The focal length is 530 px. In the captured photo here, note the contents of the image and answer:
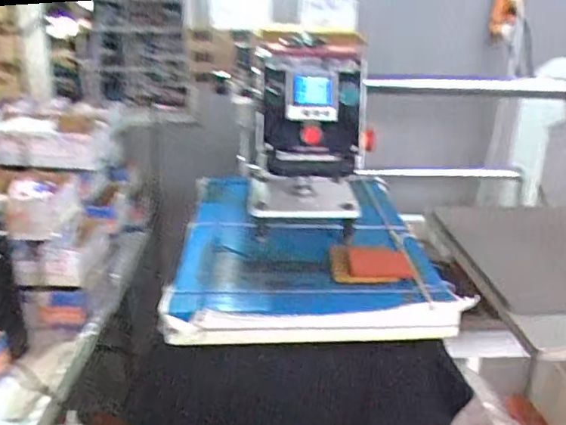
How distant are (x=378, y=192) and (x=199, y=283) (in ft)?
2.289

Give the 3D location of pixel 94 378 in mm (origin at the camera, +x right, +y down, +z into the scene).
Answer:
(-614, 541, 1766)

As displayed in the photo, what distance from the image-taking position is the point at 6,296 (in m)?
0.935

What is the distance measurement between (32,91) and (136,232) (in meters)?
0.501

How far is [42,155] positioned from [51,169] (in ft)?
0.110

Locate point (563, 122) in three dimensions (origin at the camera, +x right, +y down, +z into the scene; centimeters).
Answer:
(68.2, -21.8, 125.2)

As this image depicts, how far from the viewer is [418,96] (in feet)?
4.158

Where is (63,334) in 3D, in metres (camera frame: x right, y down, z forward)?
(-0.405, 0.225, 1.004)

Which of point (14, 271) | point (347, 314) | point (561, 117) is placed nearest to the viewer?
point (347, 314)

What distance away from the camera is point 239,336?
73.8cm

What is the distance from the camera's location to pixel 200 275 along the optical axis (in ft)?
2.757

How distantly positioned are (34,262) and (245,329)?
1.542 feet

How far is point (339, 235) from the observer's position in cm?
98.9

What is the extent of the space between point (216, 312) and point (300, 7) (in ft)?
2.666

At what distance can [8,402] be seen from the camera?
0.836 metres

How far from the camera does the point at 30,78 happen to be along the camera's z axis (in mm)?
1476

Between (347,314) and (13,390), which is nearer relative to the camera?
(347,314)

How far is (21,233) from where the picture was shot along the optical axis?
3.348 ft

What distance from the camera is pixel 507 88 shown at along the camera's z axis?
3.735 ft

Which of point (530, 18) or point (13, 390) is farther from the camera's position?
point (530, 18)

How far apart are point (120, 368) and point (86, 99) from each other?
885 millimetres

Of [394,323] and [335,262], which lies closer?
[394,323]

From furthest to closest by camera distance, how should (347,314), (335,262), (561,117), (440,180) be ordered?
(440,180), (561,117), (335,262), (347,314)
